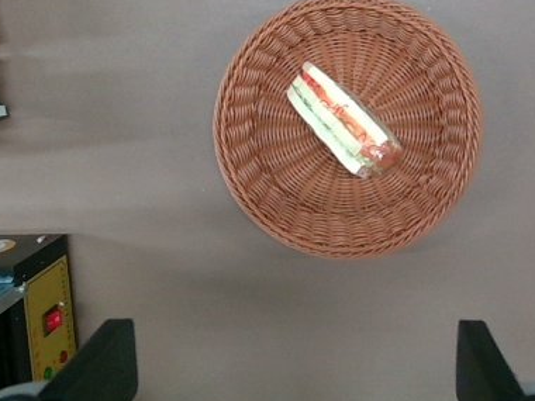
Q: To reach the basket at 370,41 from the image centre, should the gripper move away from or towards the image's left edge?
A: away from
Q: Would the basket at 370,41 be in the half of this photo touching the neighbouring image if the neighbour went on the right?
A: yes
